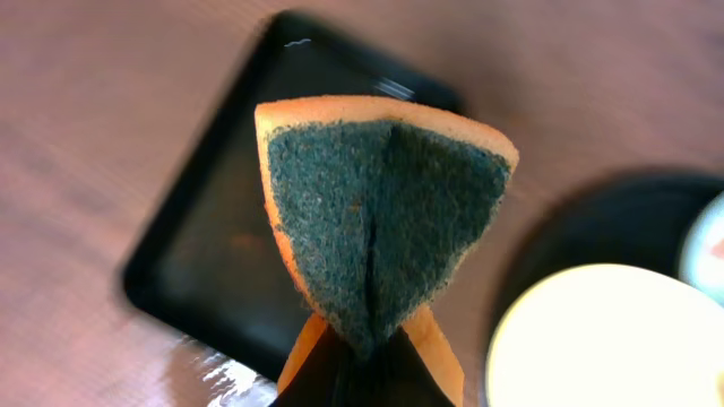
### What's the distance to pixel column 251, row 387 from the camera position in inches? A rough figure will do.
12 inches

### So how far away from us is pixel column 34, row 275 in this picture in inches? A rough figure will do.
12 inches

### Give an estimate of the distance between pixel column 536, row 233 and pixel column 429, row 91. (Unit: inches) A rough figure will do.
6 inches

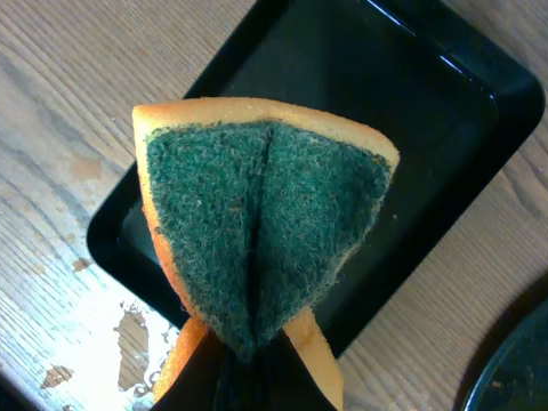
### What's the distance to pixel column 304, row 33 from the camera position in inches? A rough figure will do.
11 inches

### So how far away from us is pixel column 90, row 279 in this picture in inches? A rough figure will do.
11 inches

### Give an estimate of the distance between pixel column 230, row 291 and pixel column 304, row 33. (Unit: inches) A rough figure will do.
10 inches

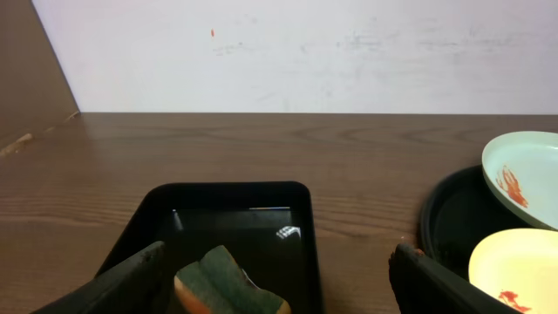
### What's the distance to pixel column 532, row 283 from the camera position in inches? A rough figure will do.
10 inches

### So how far away from us is pixel column 174, row 128 in this picture in inches? A rough figure will do.
22 inches

### Give an estimate of the distance between pixel column 523, row 279 and pixel column 519, row 69. (Unit: inches) A rough figure will do.
18 inches

